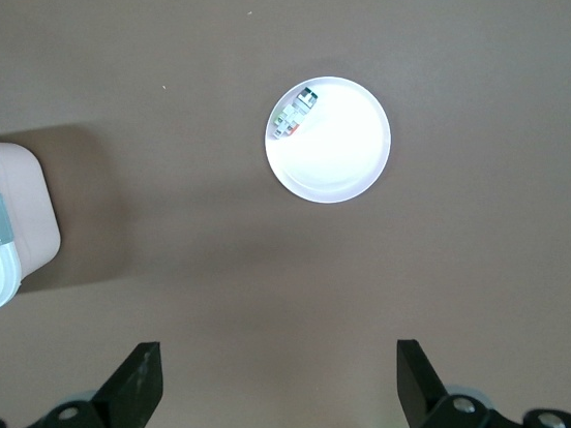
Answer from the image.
Compute the depth of point x=284, y=52 in camera coordinates.
=> Its depth is about 22.7in.
point x=210, y=308 further than 20in from cam
=> yes
Point x=498, y=39 is how far from the camera?
=> About 21.6in.
Is the camera more than 50in away from point x=260, y=44?
=> no
